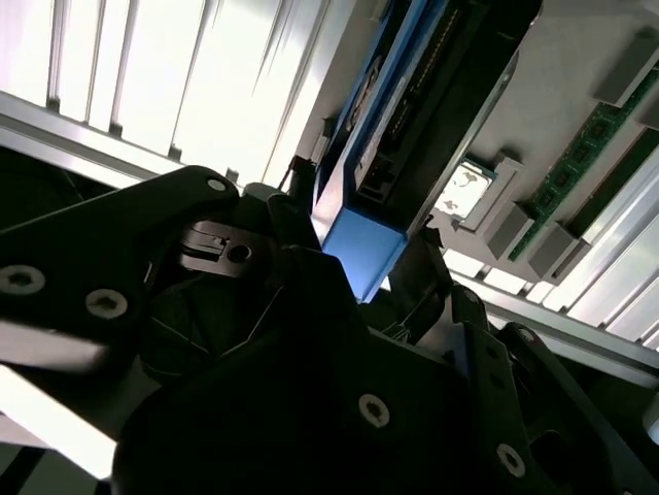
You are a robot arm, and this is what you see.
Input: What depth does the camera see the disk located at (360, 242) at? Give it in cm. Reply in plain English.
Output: The disk located at (360, 242) sits 12.0 centimetres from the camera.
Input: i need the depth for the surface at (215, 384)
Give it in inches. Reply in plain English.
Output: The camera sees the surface at (215, 384) at a depth of 2.6 inches.
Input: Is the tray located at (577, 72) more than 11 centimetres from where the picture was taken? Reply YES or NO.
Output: YES
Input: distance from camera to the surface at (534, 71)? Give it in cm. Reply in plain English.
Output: Along the camera's viewing axis, the surface at (534, 71) is 23.4 centimetres out.
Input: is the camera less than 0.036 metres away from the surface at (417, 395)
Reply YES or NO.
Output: NO
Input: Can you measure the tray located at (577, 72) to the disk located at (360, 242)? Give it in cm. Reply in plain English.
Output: The distance of the tray located at (577, 72) from the disk located at (360, 242) is about 20.3 centimetres.
